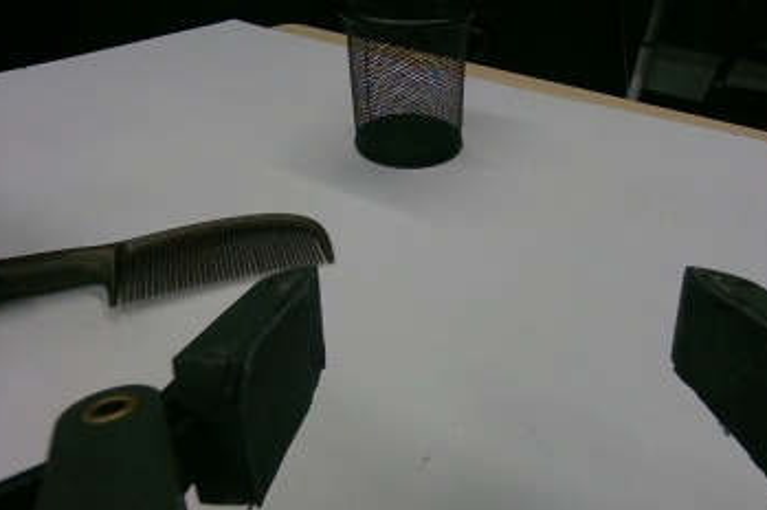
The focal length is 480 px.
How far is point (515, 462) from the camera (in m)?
0.181
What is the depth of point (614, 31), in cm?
171.7
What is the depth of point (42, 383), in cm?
19.6
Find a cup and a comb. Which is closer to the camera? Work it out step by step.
Cup: at (407, 34), depth ≈ 28.5 cm
Comb: at (223, 249), depth ≈ 25.3 cm
Comparison: 25.3 < 28.5
Answer: comb
